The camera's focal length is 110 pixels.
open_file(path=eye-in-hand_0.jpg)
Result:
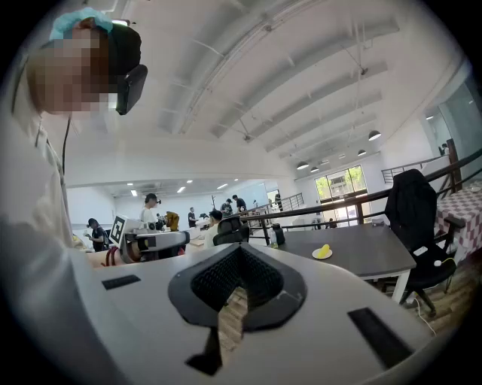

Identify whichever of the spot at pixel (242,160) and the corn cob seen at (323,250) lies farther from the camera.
the spot at pixel (242,160)

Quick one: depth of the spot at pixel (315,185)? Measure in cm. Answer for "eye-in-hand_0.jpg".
~624 centimetres

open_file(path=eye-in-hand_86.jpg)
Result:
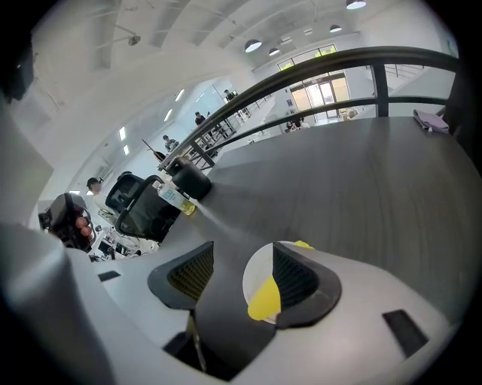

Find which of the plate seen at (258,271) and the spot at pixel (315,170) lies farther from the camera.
the spot at pixel (315,170)

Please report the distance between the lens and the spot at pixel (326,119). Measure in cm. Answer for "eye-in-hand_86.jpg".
~460 centimetres

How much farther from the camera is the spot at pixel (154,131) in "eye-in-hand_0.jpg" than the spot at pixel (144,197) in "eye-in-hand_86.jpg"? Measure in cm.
149 centimetres

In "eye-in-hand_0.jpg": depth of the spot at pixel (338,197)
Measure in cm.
~560 centimetres

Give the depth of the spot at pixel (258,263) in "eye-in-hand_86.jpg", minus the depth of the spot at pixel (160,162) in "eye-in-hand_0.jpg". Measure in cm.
-208 centimetres

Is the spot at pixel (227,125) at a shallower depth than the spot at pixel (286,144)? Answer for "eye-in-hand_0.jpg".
yes

